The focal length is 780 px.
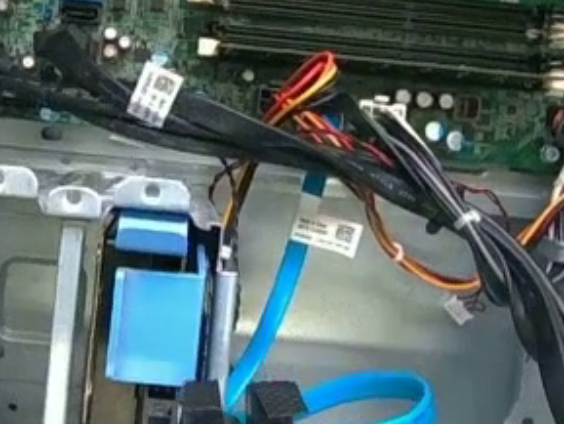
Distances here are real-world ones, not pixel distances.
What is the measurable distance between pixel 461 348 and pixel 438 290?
0.092ft

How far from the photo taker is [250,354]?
0.268 m

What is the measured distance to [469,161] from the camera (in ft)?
1.108

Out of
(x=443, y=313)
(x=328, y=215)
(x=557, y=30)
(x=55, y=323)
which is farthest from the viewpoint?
(x=443, y=313)

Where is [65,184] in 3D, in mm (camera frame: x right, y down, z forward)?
(-51, -6, 179)

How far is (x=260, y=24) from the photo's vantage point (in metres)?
0.309

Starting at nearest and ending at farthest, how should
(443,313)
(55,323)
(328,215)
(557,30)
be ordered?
1. (55,323)
2. (328,215)
3. (557,30)
4. (443,313)

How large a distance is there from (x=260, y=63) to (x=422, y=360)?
0.150 metres

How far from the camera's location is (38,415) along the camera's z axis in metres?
0.333

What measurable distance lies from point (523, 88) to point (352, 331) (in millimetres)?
127

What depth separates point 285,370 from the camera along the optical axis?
35.1 cm

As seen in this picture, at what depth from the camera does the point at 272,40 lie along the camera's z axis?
307mm

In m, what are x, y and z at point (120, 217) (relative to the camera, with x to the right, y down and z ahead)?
(-0.038, 0.001, 0.182)

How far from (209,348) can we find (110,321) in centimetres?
2.6

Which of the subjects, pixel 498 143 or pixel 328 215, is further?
pixel 498 143

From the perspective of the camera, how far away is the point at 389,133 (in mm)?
289

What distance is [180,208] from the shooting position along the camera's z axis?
0.179 metres

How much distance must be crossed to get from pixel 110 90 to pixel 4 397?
15.8 centimetres

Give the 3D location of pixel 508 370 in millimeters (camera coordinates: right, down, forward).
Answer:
(98, 68, 365)

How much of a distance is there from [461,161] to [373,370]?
0.326 feet

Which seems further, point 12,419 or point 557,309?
point 12,419

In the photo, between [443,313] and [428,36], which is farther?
[443,313]

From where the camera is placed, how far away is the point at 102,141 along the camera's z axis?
1.062 ft
